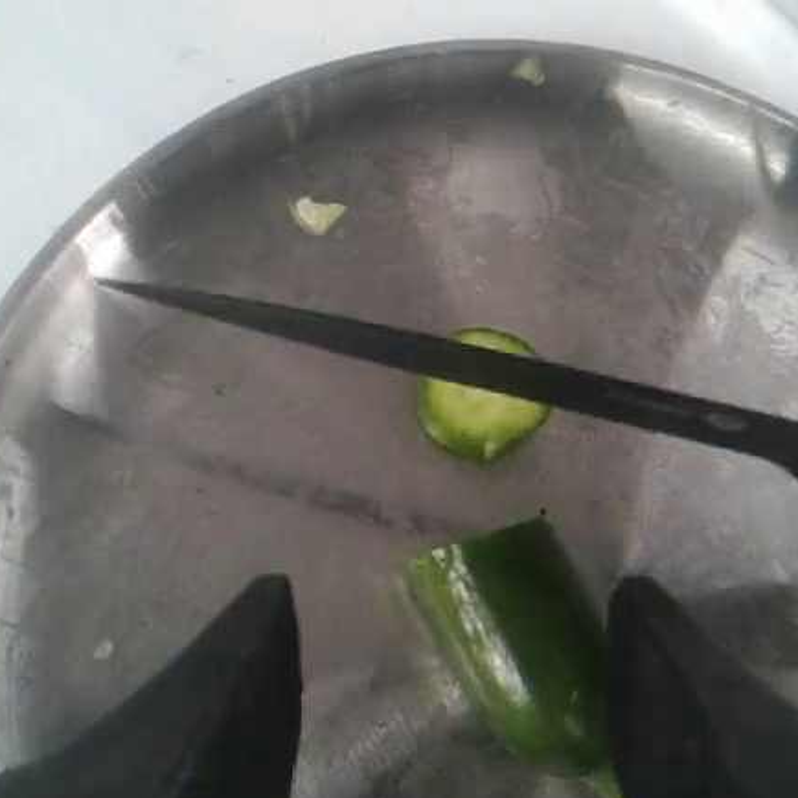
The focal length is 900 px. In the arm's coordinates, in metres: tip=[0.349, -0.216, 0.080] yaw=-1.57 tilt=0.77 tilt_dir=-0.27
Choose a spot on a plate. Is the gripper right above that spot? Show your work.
Plate: pixel (43, 478)
Where the gripper would land: (378, 677)
Error right in the picture ≈ -0.063 m
Error up in the picture ≈ 0.034 m
Picture right, in the arm's axes = (cos(yaw), sin(yaw)) = (cos(-1.57), sin(-1.57)) = (0.001, -1.000)
Picture up, in the arm's axes = (-sin(yaw), cos(yaw)) = (1.000, 0.001)
Move = error right × picture right + error up × picture up = -0.063 × (0.001, -1.000) + 0.034 × (1.000, 0.001) = (0.034, 0.063) m
New position = tip + move = (0.349, -0.216) + (0.034, 0.063) = (0.383, -0.153) m
Distance to move = √(0.034² + 0.063²) = 0.072 m
Lined up (within 0.02 m)? 0.072 ≥ 0.02, so no
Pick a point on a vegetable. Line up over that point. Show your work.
Vegetable: pixel (521, 635)
Where the gripper would land: (378, 677)
Error right in the picture ≈ 0.019 m
Error up in the picture ≈ 0.005 m
Picture right, in the arm's axes = (cos(yaw), sin(yaw)) = (cos(-1.57), sin(-1.57)) = (0.001, -1.000)
Picture up, in the arm's axes = (-sin(yaw), cos(yaw)) = (1.000, 0.001)
Move = error right × picture right + error up × picture up = 0.019 × (0.001, -1.000) + 0.005 × (1.000, 0.001) = (0.005, -0.019) m
New position = tip + move = (0.349, -0.216) + (0.005, -0.019) = (0.354, -0.235) m
Distance to move = √(0.005² + (-0.019)²) = 0.01965 m
Lined up already (within 0.02 m)? 0.01965 < 0.02, so yes
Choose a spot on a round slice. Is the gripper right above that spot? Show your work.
Round slice: pixel (480, 398)
Where the gripper would land: (378, 677)
Error right in the picture ≈ 0.018 m
Error up in the picture ≈ 0.054 m
Picture right, in the arm's axes = (cos(yaw), sin(yaw)) = (cos(-1.57), sin(-1.57)) = (0.001, -1.000)
Picture up, in the arm's axes = (-sin(yaw), cos(yaw)) = (1.000, 0.001)
Move = error right × picture right + error up × picture up = 0.018 × (0.001, -1.000) + 0.054 × (1.000, 0.001) = (0.054, -0.018) m
New position = tip + move = (0.349, -0.216) + (0.054, -0.018) = (0.403, -0.234) m
Distance to move = √(0.054² + (-0.018)²) = 0.057 m
Lined up (within 0.02 m)? 0.057 ≥ 0.02, so no
